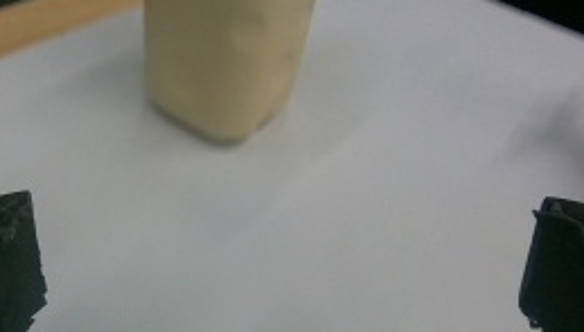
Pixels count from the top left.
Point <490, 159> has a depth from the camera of 36.7 cm.
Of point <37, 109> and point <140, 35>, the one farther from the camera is point <140, 35>.
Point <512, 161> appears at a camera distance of 37.1 cm.
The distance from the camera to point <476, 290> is 27.8 cm.
